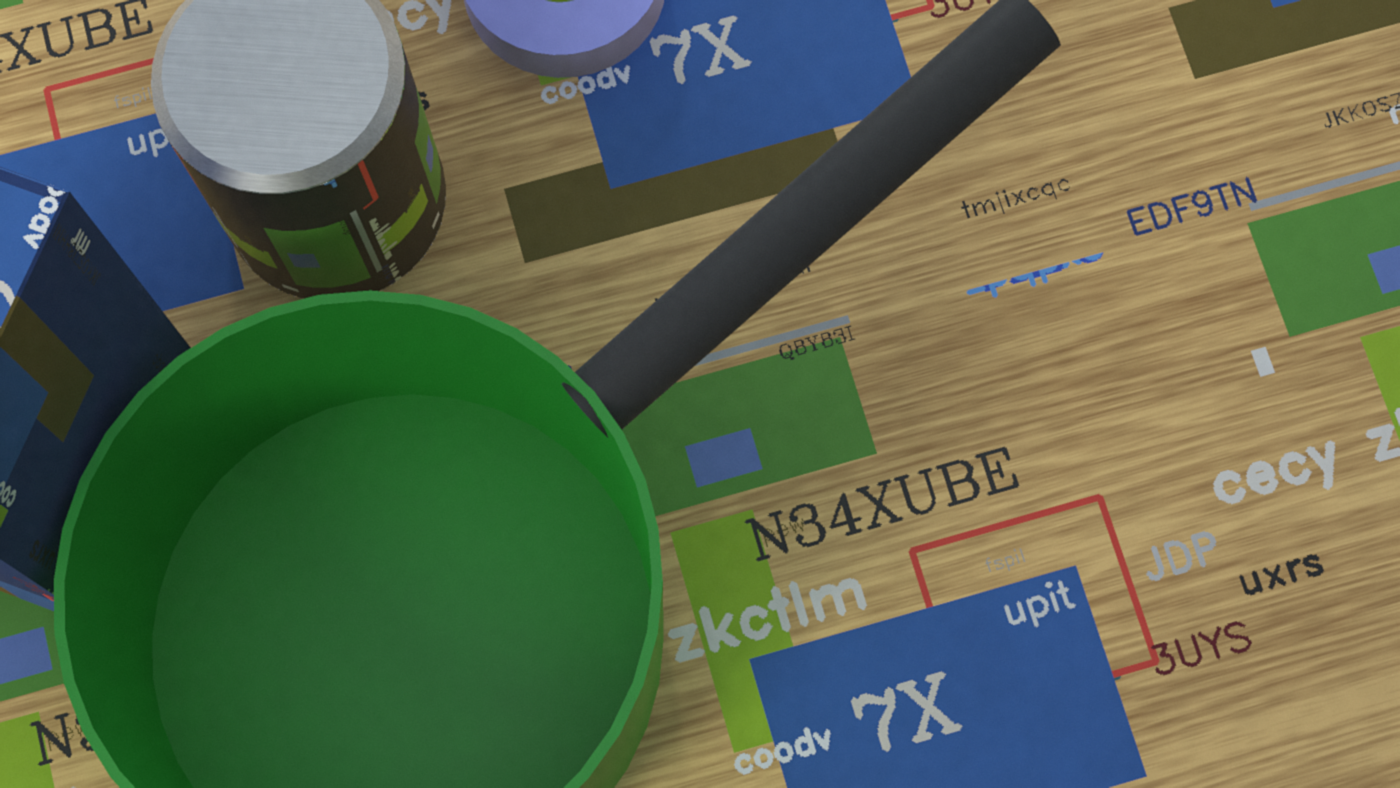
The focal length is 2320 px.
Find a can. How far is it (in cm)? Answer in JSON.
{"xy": [303, 138], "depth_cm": 66.7}
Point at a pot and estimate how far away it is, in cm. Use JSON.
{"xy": [429, 510], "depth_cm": 74.5}
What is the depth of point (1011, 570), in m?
0.741
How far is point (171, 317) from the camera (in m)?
0.768
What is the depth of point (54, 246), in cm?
59.0
